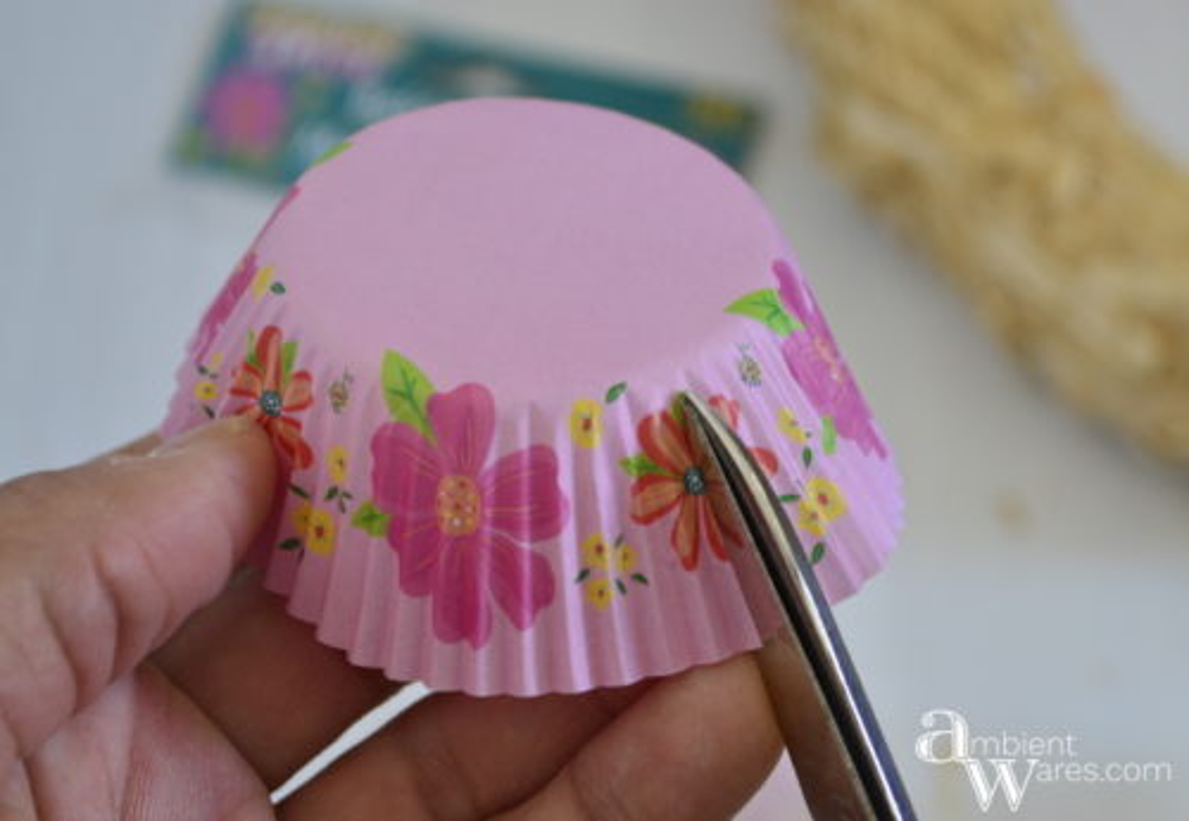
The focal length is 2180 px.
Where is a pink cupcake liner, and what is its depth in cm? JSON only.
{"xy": [526, 400], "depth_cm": 19.4}
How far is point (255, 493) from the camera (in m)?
0.203
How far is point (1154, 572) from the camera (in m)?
0.278
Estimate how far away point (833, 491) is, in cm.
20.6
